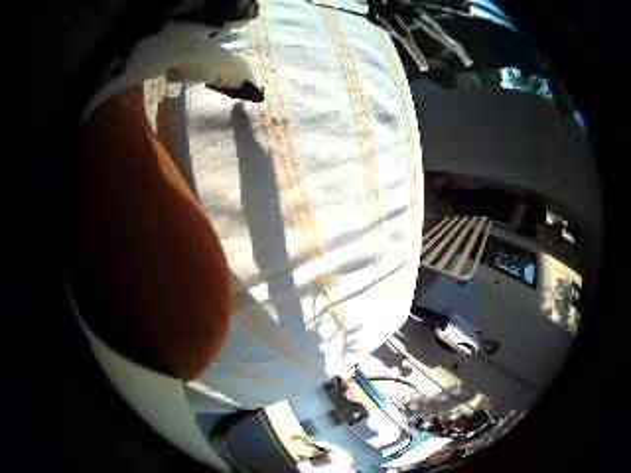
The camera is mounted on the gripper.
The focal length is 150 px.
Operator: Relative to the camera, is point (355, 332) farther off than point (314, 184)? Format: JSON
Robot: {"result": true}
Operator: distance from camera to point (426, 160) in inches? Format: JSON
Robot: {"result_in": 52.0}
Operator: Find the depth of point (330, 233). Use inches. Format: JSON
Robot: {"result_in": 4.3}
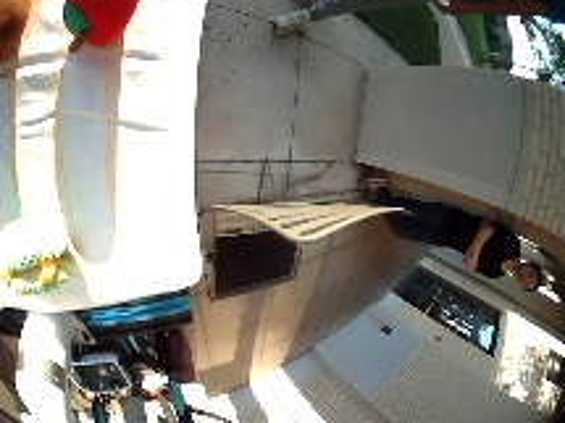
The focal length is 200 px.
Operator: Relative to the camera, is point (151, 274) farther off than point (384, 158)? Format: JSON
Robot: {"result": false}
Operator: distance from camera to point (198, 287) in inches? Format: JSON
Robot: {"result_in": 46.7}
Operator: Find the depth of point (369, 258). Use inches. Format: JSON
Robot: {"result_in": 101.6}
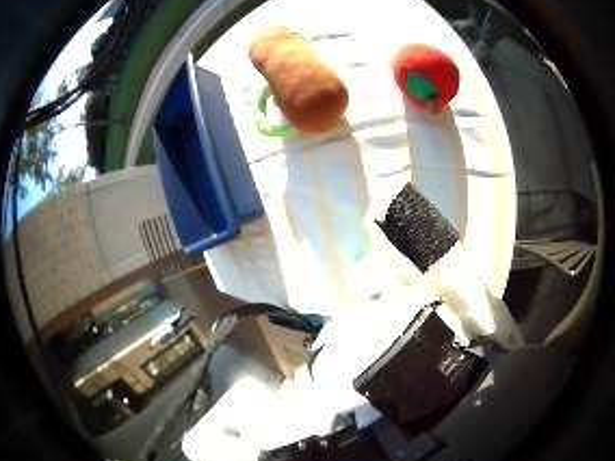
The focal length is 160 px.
Operator: Relative to the camera, is point (336, 221) farther off than point (299, 297)? Format: JSON
Robot: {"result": false}
Operator: distance from camera to point (319, 267) in inches? Format: JSON
Robot: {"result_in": 11.2}
Operator: Find the depth of point (224, 113). Use inches. Format: JSON
Robot: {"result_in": 9.8}
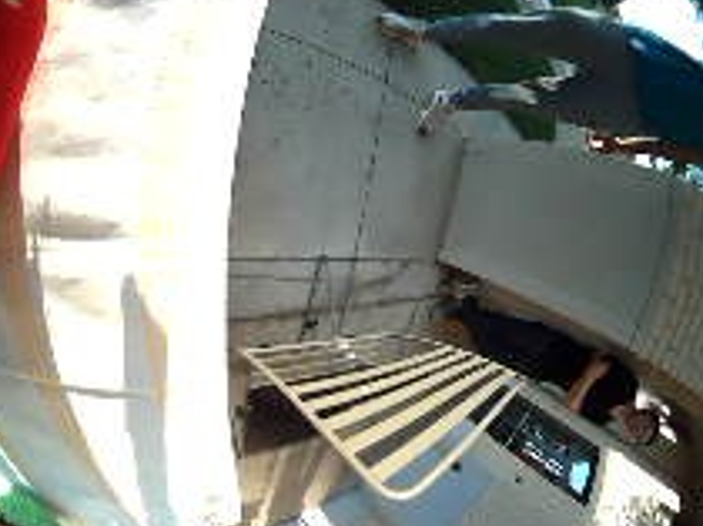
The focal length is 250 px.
Operator: Relative to the camera, is point (209, 276) farther off than point (503, 78)? Format: JSON
Robot: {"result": false}
Operator: distance from camera to point (379, 256) in inches? Format: JSON
Robot: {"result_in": 49.9}
Operator: Find the depth of point (302, 316). Use inches. Format: JSON
Robot: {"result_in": 42.9}
